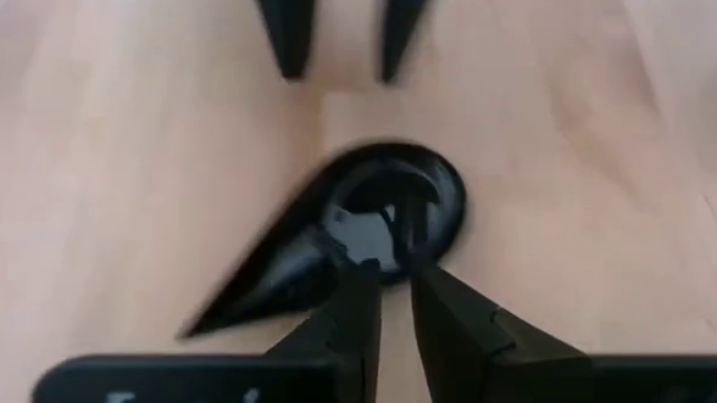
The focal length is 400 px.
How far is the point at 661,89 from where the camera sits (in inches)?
6.76

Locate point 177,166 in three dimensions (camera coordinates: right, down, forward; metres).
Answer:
(-0.067, -0.013, 0.146)

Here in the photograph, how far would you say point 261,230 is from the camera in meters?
0.14

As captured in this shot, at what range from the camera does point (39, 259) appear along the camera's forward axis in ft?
0.43

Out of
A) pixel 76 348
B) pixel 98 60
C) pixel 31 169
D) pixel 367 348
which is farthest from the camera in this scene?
pixel 98 60

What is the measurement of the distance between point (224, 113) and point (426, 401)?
4.94 inches

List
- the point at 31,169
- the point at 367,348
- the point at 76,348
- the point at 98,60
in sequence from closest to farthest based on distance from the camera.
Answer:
the point at 367,348
the point at 76,348
the point at 31,169
the point at 98,60

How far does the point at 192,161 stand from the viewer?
14.6 cm

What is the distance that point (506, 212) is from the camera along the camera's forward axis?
0.474 ft

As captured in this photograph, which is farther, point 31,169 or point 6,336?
point 31,169

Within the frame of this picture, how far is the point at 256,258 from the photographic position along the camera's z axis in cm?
13.0

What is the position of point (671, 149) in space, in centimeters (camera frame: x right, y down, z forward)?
(12.8, -2.1, 15.9)

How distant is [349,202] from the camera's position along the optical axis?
0.13 meters

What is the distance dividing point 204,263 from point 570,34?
185 mm

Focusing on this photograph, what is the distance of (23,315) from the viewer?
0.403 ft

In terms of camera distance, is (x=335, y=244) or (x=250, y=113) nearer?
(x=335, y=244)

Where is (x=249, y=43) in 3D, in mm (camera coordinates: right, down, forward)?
(-47, -68, 170)

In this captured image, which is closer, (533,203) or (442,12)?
(533,203)

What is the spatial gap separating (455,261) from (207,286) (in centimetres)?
8.4

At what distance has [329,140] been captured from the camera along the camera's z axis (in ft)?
0.50

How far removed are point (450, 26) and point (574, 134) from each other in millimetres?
72

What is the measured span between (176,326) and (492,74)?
15.5cm

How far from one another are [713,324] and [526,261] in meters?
0.07
